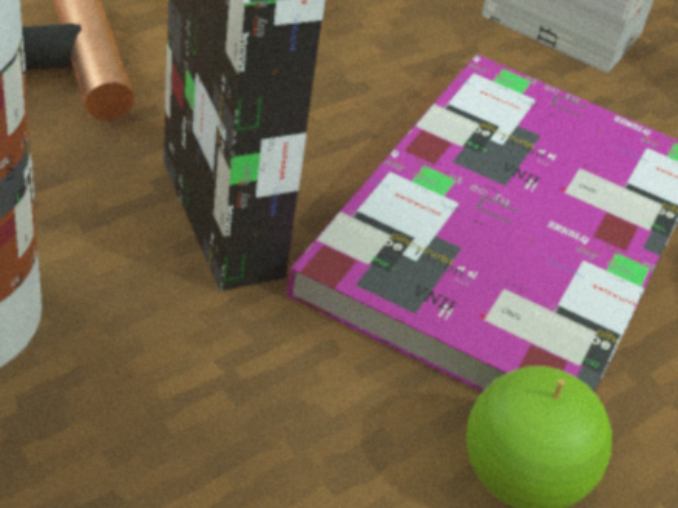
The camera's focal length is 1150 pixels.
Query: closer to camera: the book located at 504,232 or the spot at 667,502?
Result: Looking at the book located at 504,232 and the spot at 667,502, the camera sits closer to the spot at 667,502.
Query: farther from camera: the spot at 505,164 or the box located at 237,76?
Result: When the spot at 505,164 and the box located at 237,76 are compared by camera distance, the farther is the spot at 505,164.
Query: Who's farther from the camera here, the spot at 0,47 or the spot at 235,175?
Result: Of the spot at 0,47 and the spot at 235,175, the one sitting further away is the spot at 235,175.
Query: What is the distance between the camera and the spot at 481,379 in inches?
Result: The estimated depth of the spot at 481,379 from the camera is 21.5in.
